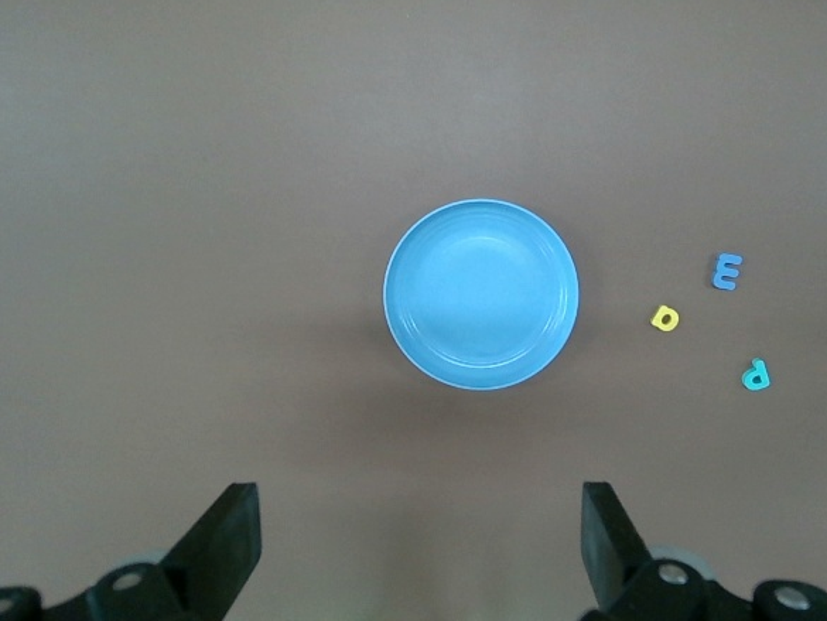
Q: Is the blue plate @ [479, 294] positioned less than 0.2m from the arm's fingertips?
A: No.
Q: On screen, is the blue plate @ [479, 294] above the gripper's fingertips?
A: Yes.
